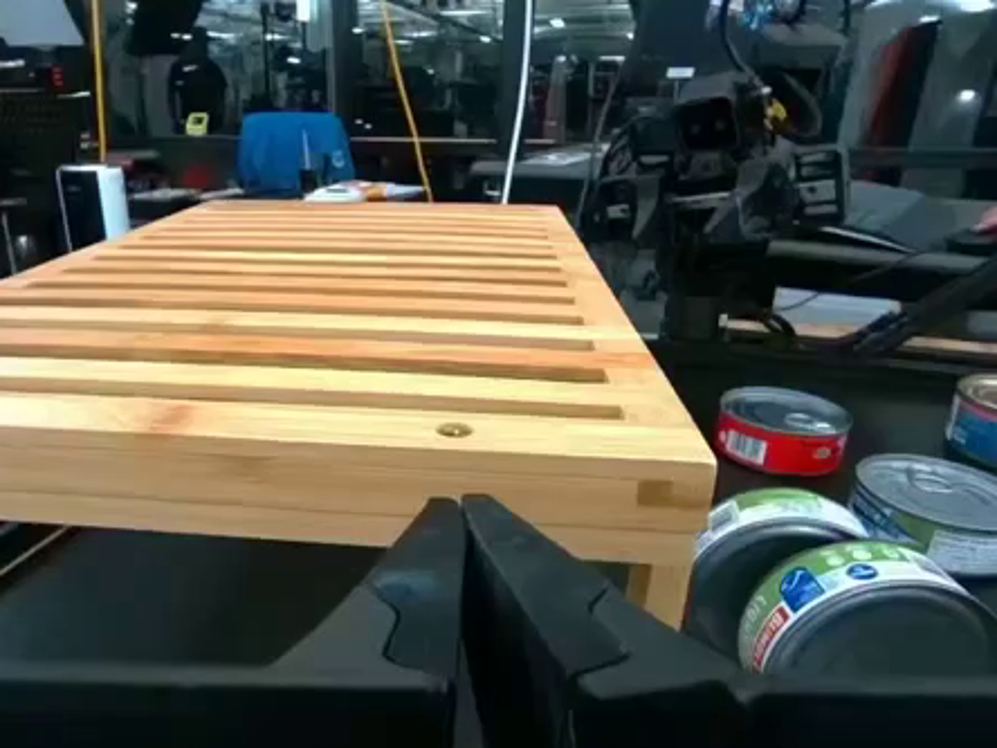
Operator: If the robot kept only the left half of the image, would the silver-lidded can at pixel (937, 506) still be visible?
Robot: no
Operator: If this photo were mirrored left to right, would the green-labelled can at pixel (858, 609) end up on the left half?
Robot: yes
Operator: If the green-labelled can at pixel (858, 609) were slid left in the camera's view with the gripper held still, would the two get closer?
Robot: yes
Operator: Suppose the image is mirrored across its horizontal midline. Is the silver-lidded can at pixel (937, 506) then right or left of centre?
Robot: right
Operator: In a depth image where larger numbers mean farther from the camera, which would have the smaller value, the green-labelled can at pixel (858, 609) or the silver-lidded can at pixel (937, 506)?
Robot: the green-labelled can
